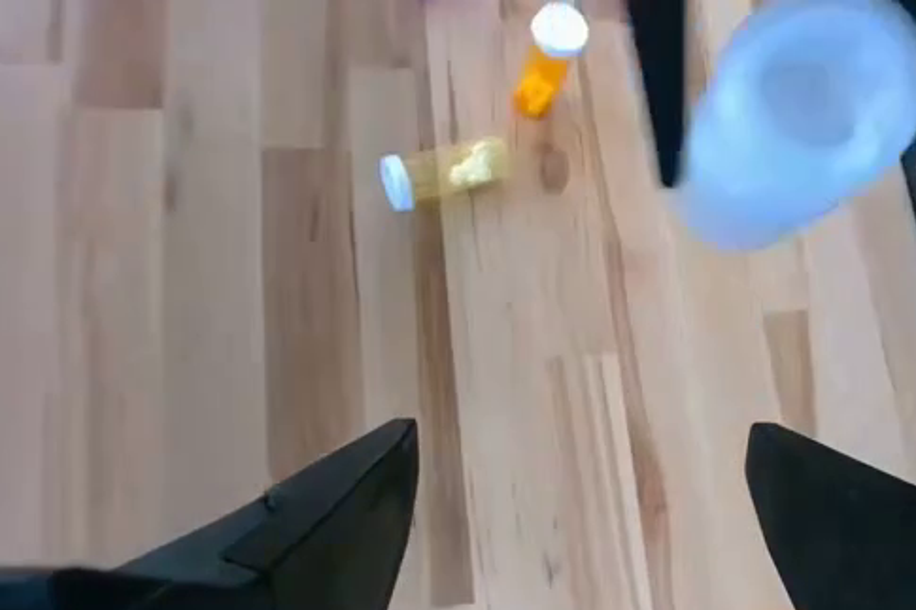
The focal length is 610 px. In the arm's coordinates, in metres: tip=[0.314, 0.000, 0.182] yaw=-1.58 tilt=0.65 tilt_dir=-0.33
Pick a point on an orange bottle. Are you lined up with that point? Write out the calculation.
Orange bottle: at (546, 59)
Spot straight below the gripper: (462, 489)
Error right in the picture ≈ 0.027 m
Error up in the picture ≈ 0.207 m
Picture right, in the arm's axes = (cos(yaw), sin(yaw)) = (cos(-1.58), sin(-1.58)) = (-0.009, -1.000)
Picture up, in the arm's axes = (-sin(yaw), cos(yaw)) = (1.000, -0.009)
Move = error right * picture right + error up * picture up = 0.027 * (-0.009, -1.000) + 0.207 * (1.000, -0.009) = (0.207, -0.029) m
Target = tip + move = (0.314, 0.000) + (0.207, -0.029) = (0.521, -0.029) m
Distance to move = sqrt(0.207^2 + (-0.029)^2) = 0.209 m
Lined up (within 0.02 m)? 0.209 >= 0.02, so no
